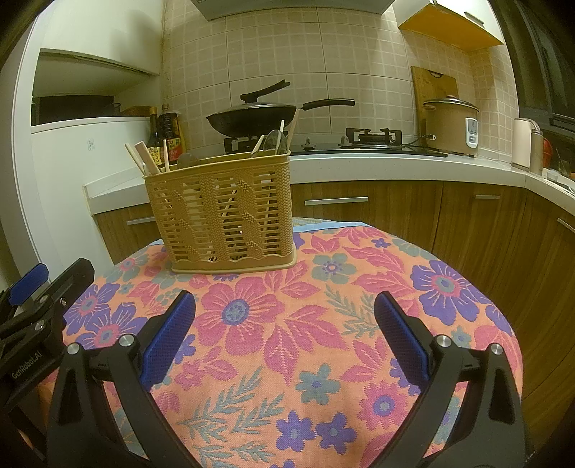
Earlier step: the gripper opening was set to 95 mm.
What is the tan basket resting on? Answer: The flowered cloth
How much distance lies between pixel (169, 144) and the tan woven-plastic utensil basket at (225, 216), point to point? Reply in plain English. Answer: Best guess: 76.4cm.
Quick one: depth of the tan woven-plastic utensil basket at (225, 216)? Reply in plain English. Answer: Looks like 25.3cm.
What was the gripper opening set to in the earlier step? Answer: The gripper opening was set to 95 mm.
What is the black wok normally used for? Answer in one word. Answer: Cooking
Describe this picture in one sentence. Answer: A black gripper reaches toward a flower-patterned surface with a tan basket on it, in a kitchen with wooden cabinets and a tiled wall.
